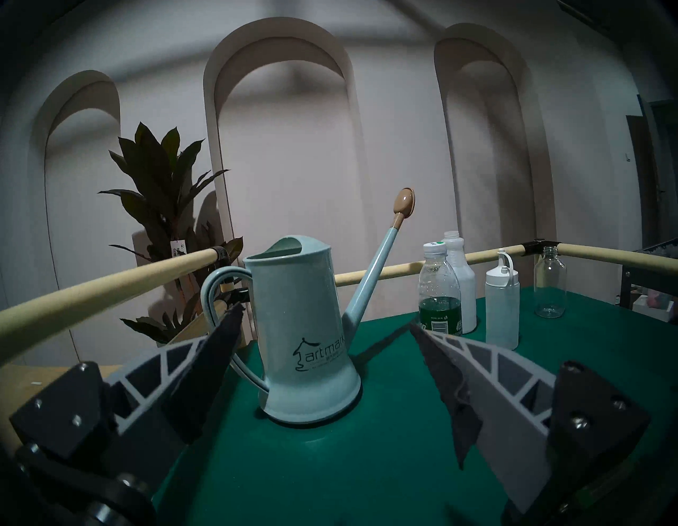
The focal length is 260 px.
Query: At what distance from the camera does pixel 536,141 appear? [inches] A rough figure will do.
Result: 62 inches
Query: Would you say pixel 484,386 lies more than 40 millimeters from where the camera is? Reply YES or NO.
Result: YES
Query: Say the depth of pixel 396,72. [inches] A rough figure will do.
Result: 52 inches
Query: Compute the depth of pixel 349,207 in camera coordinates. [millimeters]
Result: 1546 millimeters
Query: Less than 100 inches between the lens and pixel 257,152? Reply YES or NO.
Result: YES
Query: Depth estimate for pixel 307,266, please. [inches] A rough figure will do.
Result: 11 inches
